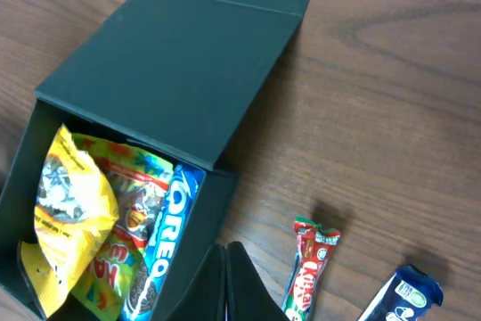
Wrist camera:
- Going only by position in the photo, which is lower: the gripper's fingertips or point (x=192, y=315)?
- point (x=192, y=315)
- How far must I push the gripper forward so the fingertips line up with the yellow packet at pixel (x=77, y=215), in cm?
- approx. 16.2 cm
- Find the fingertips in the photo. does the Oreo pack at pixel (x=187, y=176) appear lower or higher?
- higher
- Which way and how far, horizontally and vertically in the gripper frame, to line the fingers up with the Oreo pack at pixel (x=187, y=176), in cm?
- left by 3.2 cm, down by 5.2 cm
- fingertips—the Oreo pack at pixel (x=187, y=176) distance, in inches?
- approx. 6.7 in
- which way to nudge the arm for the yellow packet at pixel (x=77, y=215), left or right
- left
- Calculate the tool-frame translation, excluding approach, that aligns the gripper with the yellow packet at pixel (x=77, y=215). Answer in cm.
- left by 14.4 cm, down by 9.7 cm
